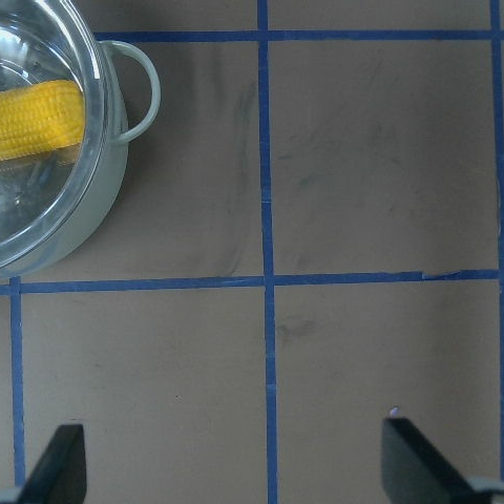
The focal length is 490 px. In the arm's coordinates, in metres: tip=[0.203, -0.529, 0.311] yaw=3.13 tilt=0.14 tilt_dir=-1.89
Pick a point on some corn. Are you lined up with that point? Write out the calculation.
Corn: pixel (34, 120)
Going straight down, the gripper lands at: (194, 324)
Error right in the image ~ -0.123 m
Error up in the image ~ 0.169 m
Image right, in the arm's axes = (cos(yaw), sin(yaw)) = (cos(3.13), sin(3.13)) = (-1.000, 0.012)
Image up, in the arm's axes = (-sin(yaw), cos(yaw)) = (-0.012, -1.000)
Move = error right * image right + error up * image up = -0.123 * (-1.000, 0.012) + 0.169 * (-0.012, -1.000) = (0.121, -0.170) m
Target = tip + move = (0.203, -0.529) + (0.121, -0.170) = (0.324, -0.699) m
Length of the move = sqrt(0.121**2 + (-0.170)**2) = 0.209 m
Lined up (within 0.02 m)? 0.209 >= 0.02, so no
